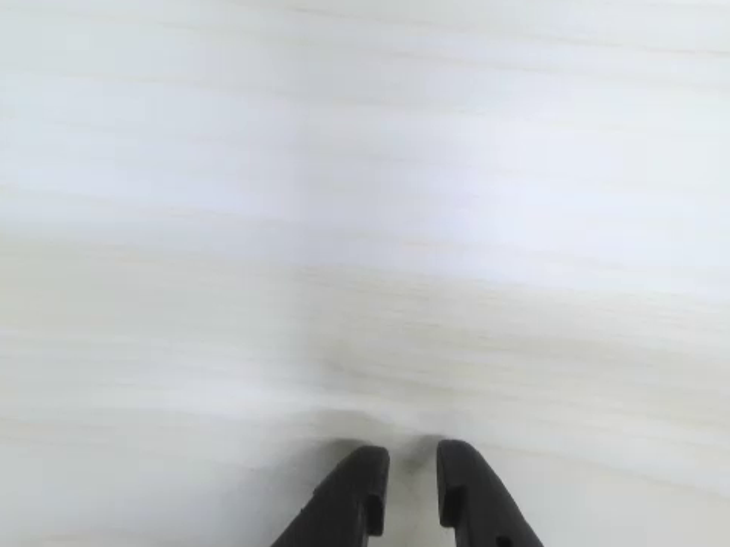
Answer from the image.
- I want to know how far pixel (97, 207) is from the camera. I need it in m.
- Around 0.127 m
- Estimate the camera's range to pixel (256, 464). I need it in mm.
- Around 127 mm
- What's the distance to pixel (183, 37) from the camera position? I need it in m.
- Around 0.129 m
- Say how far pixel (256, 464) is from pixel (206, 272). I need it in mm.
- Around 49 mm
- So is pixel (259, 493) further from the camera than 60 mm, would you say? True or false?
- True
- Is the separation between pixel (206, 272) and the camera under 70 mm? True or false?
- False
